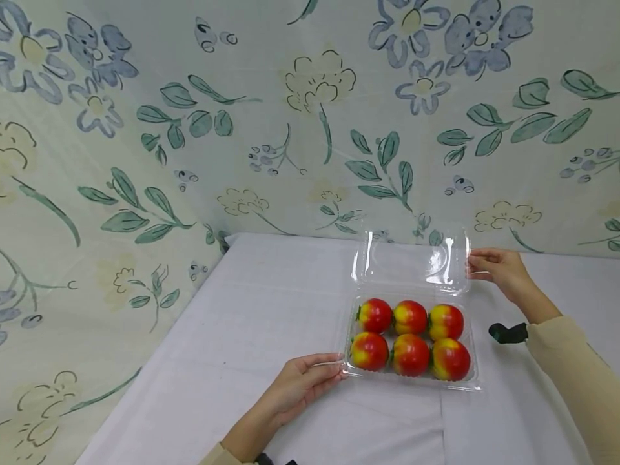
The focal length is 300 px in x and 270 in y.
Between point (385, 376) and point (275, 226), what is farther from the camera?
point (275, 226)

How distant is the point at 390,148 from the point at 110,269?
526mm

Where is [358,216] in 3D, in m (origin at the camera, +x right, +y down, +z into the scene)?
(0.110, -0.042, 0.679)

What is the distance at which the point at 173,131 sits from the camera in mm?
629

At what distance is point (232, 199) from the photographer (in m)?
0.752

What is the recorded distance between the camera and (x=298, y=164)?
2.036ft

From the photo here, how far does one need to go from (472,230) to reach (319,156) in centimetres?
38.0

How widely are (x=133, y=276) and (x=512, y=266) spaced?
2.139ft

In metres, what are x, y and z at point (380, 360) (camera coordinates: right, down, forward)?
(0.113, 0.226, 0.473)

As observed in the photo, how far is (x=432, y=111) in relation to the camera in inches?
18.42

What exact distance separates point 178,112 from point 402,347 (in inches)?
24.00

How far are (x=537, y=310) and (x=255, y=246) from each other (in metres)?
0.607

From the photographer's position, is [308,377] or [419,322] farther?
[419,322]

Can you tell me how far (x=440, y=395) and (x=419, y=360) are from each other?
72mm

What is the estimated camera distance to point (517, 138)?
477mm

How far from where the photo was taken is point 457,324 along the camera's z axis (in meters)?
0.493

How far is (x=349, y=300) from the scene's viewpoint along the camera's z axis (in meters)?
0.646

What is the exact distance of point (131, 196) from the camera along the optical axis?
55.4 centimetres

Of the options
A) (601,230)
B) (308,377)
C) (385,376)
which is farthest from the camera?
(601,230)

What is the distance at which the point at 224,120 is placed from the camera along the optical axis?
58.9cm

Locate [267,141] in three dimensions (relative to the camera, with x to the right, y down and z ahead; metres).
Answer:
(-0.080, -0.194, 0.595)

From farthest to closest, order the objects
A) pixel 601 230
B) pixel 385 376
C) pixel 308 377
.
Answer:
pixel 601 230
pixel 385 376
pixel 308 377

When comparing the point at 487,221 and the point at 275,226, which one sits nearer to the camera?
the point at 487,221
